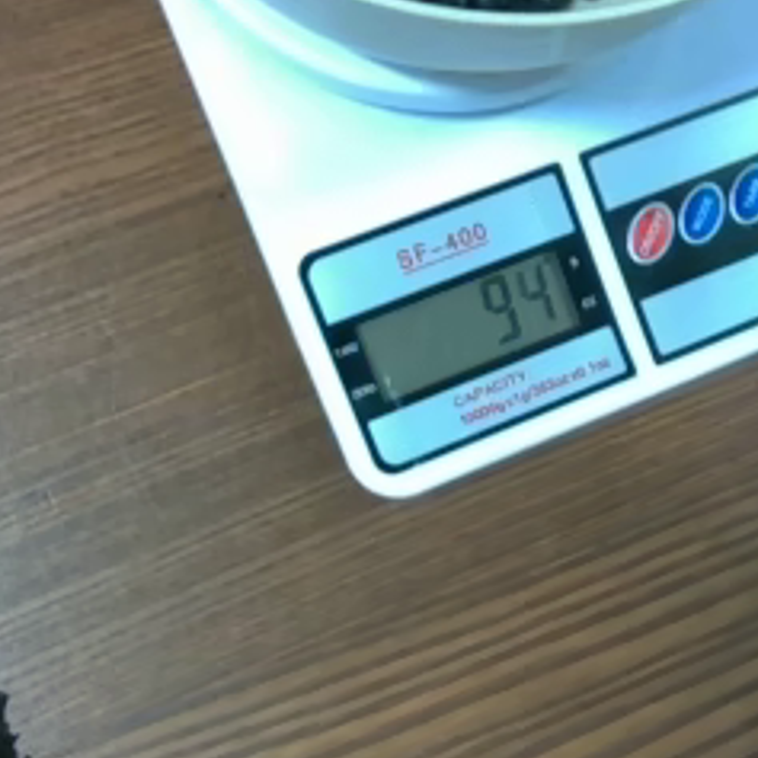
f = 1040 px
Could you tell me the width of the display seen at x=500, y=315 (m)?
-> 0.019 metres
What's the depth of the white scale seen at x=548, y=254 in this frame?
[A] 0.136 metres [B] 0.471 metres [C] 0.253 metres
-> C
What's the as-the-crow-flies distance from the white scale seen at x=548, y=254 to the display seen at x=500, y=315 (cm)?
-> 1.9 centimetres
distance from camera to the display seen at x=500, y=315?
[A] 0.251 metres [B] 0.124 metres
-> A
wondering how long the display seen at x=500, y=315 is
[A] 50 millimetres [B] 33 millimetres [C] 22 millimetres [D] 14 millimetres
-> A
